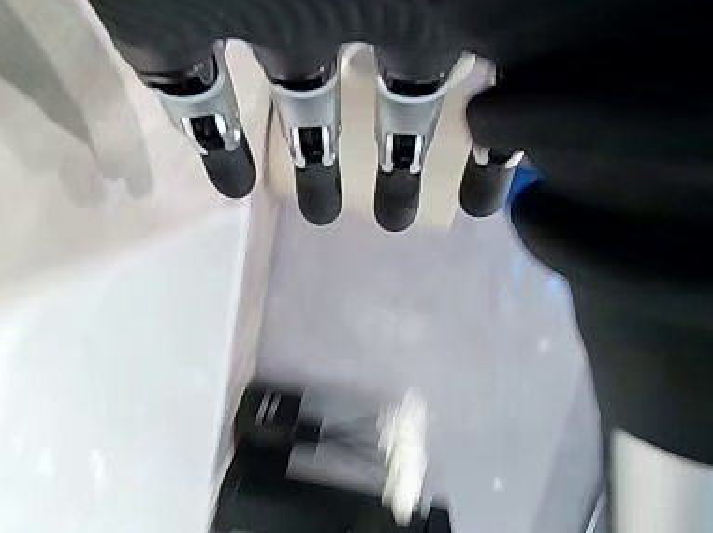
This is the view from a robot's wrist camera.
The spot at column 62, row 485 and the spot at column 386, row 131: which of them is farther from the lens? The spot at column 62, row 485.
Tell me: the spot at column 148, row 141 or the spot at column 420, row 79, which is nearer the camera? The spot at column 420, row 79.
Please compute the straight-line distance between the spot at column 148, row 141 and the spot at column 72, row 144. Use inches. 2 in.
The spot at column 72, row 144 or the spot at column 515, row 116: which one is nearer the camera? The spot at column 515, row 116.
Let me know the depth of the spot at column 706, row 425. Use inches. 3 in.
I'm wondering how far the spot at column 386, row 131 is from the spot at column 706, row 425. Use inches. 4 in.
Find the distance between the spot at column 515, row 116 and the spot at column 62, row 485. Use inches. 15 in.
